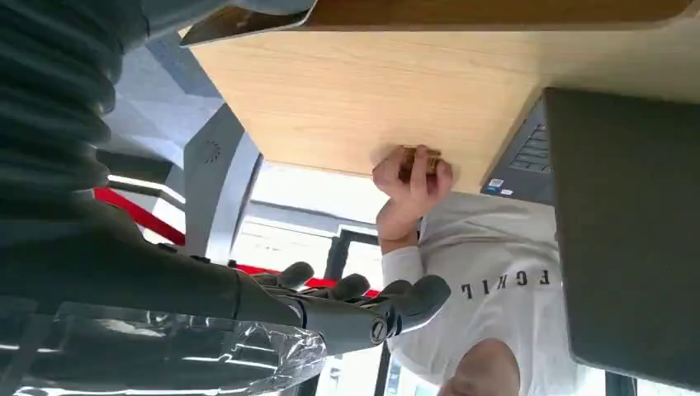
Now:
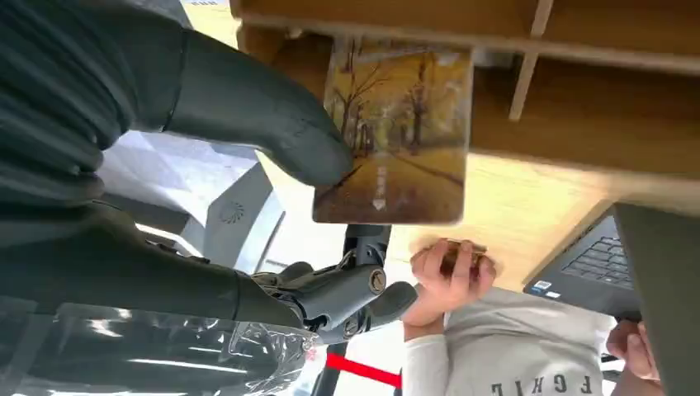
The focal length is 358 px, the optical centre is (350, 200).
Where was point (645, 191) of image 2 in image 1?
[570, 72]
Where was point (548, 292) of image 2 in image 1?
[502, 190]
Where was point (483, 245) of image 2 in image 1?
[436, 148]
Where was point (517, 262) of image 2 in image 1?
[472, 164]
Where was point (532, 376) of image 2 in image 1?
[497, 275]
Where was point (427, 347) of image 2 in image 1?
[403, 258]
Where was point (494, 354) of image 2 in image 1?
[463, 258]
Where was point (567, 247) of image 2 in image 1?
[512, 142]
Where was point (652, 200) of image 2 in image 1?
[578, 81]
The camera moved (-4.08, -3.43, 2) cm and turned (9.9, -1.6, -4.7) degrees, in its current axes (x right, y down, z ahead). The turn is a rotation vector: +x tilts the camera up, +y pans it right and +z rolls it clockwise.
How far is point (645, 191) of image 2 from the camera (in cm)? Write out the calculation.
Match in image 1: (570, 72)
Lens distortion: small
Corrected for the turn = (570, 72) rotated by (-9.9, 1.6, 4.7) degrees = (582, 155)
Parallax in x = 582 - 645 = -63 px
Pixels from centre = 582 - 350 = 232 px
Depth = (focal length * move right - pixels from centre * move ahead) / parallax = (358 * (-4.08) - 232 * 2) / (-63) = (-1460.64 - 464) / (-63) = -1924.64 / (-63) = 30.5 cm
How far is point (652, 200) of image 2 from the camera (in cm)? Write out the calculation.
Match in image 1: (578, 81)
Lens distortion: small
Corrected for the turn = (578, 81) rotated by (-9.9, 1.6, 4.7) degrees = (590, 164)
Parallax in x = 590 - 652 = -62 px
Pixels from centre = 590 - 350 = 240 px
Depth = (focal length * move right - pixels from centre * move ahead) / parallax = (358 * (-4.08) - 240 * 2) / (-62) = (-1460.64 - 480) / (-62) = -1940.64 / (-62) = 31.3 cm
